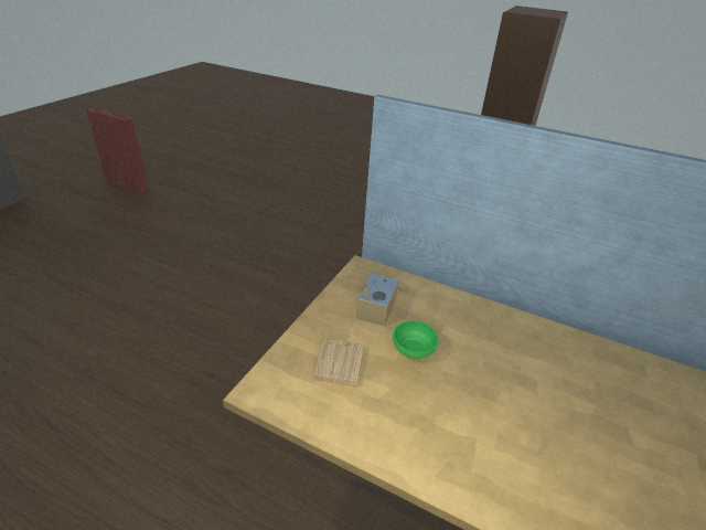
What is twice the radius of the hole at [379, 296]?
1.6 in.
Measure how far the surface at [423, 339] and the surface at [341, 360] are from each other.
8.8 in.
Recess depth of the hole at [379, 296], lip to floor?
1.1 in.
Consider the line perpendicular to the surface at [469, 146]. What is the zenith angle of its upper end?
90°.
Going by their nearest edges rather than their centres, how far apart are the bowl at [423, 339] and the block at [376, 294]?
1.8 in.
